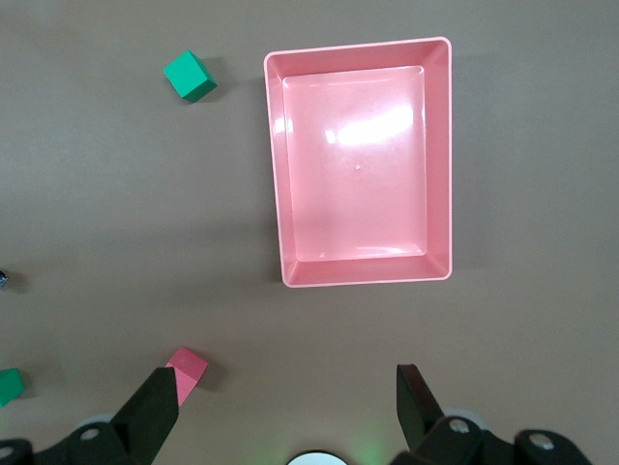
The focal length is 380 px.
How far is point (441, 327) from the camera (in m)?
0.649
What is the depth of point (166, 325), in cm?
68.2
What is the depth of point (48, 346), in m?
0.707
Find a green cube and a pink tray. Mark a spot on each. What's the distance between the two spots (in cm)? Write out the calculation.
Green cube: at (188, 73), depth ≈ 53.5 cm
Pink tray: at (360, 113), depth ≈ 58.2 cm
Gap across the image ≈ 25.7 cm
Depth gap = 58.2 − 53.5 = 4.7 cm
Distance = √(gap across the image² + depth gap²) = √(25.7² + 4.7²) = 26.1 cm
